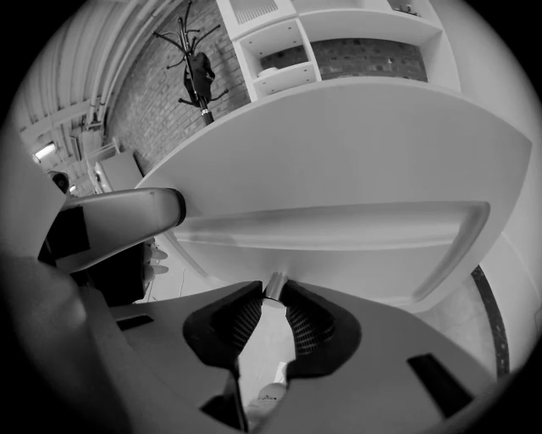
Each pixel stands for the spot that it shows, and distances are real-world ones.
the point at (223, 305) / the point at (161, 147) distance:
71 inches.
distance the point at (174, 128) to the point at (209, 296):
61 inches.
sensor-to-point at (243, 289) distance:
3 inches.
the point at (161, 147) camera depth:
42 inches.
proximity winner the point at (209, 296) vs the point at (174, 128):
The point at (209, 296).
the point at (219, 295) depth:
3 inches.
